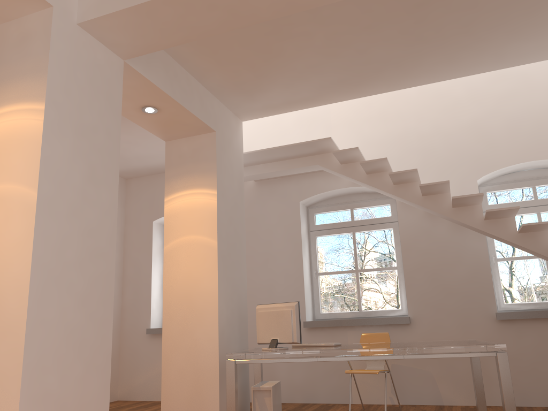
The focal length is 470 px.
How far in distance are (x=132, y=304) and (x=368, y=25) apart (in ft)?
17.4

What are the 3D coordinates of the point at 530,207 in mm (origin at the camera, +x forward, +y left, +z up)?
(5858, -3168, -30)

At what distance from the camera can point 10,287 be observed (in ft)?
8.66

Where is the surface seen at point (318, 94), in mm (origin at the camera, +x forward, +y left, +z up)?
(5202, -484, 1211)

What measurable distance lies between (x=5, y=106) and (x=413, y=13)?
3.12 meters

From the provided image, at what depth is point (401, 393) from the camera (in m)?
5.62

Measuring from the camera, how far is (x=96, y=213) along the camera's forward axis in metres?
3.16

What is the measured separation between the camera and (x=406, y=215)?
238 inches

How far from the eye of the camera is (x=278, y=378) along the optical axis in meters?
6.18

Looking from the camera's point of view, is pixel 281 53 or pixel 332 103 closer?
pixel 281 53

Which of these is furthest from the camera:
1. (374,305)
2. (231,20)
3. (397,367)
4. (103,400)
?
(374,305)

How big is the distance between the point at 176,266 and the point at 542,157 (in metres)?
4.42

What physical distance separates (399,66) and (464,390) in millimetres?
3667

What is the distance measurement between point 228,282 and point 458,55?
3178 mm

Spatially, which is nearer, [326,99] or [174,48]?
[174,48]

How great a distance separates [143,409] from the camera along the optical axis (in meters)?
6.08

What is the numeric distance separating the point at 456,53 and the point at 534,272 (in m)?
4.31

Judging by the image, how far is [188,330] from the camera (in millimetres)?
4666

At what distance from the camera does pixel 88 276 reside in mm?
3018

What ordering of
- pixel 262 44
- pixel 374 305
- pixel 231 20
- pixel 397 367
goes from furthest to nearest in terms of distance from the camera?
pixel 374 305
pixel 397 367
pixel 262 44
pixel 231 20

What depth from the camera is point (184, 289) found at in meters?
4.78

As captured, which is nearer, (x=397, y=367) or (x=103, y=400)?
(x=103, y=400)

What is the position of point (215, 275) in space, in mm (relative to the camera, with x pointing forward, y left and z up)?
(4688, 574, -690)
